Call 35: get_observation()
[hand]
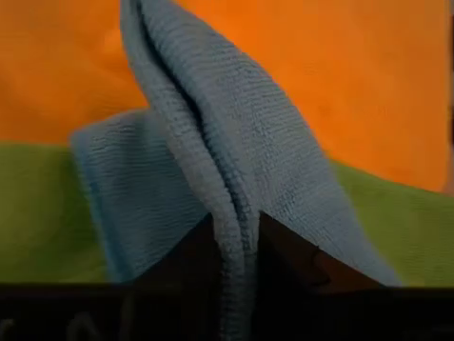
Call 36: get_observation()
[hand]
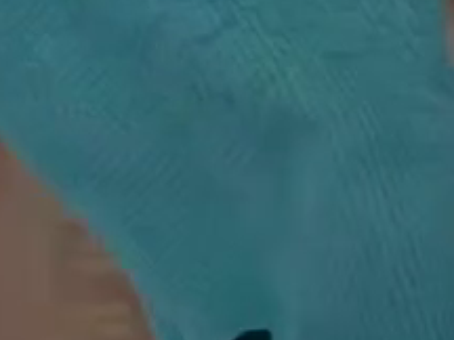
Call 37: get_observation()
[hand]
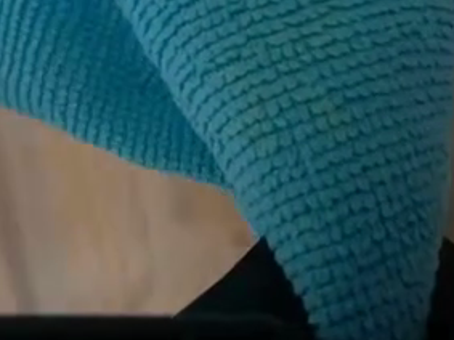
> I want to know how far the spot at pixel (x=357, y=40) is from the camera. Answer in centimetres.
7.2 centimetres
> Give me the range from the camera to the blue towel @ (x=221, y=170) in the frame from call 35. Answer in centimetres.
8.9 centimetres
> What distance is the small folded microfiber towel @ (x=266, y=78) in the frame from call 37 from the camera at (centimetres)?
7.2 centimetres
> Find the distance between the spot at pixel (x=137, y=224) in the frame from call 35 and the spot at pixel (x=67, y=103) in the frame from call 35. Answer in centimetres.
6.6 centimetres
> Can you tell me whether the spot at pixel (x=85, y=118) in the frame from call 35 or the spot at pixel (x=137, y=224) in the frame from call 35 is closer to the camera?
The spot at pixel (x=137, y=224) in the frame from call 35
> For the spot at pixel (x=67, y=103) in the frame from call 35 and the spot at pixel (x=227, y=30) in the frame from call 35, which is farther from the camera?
The spot at pixel (x=227, y=30) in the frame from call 35
